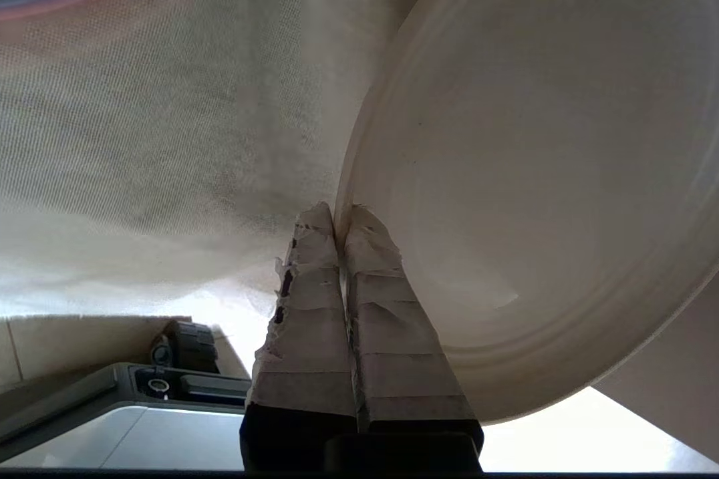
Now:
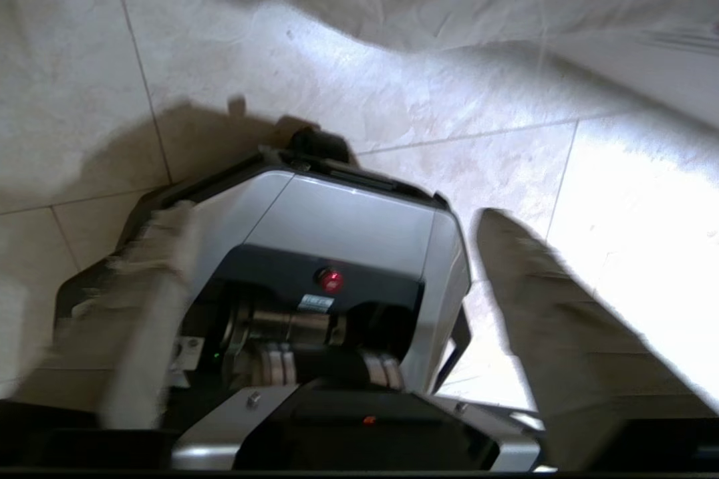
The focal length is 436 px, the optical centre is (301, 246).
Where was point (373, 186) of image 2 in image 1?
[233, 401]
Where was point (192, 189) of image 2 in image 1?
[34, 424]
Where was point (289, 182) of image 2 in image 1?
[142, 414]
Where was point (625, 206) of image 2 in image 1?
hidden
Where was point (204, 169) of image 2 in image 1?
[61, 362]
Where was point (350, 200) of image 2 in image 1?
[209, 422]
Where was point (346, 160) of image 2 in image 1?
[211, 361]
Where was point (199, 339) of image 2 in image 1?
out of view
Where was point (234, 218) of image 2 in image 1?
[80, 456]
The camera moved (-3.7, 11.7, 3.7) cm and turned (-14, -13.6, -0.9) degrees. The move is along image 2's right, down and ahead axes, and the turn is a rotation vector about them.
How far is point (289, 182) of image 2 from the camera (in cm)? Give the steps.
In image 1: (142, 414)
Lens distortion: small
Corrected for the turn = (142, 414) rotated by (14, 13.6, 0.9) degrees = (256, 293)
Parallax in y = 293 - 182 = 111 px
Pixels from centre = 293 - 246 = 47 px
Depth = (focal length * move down - pixels from centre * move ahead) / parallax = (436 * 11.7 - 47 * 3.7) / 111 = (5101.2 - 173.9) / 111 = 4927.3 / 111 = 44.4 cm
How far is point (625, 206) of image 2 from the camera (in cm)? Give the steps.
In image 1: hidden, so can't triangulate
Depth: about 89.7 cm
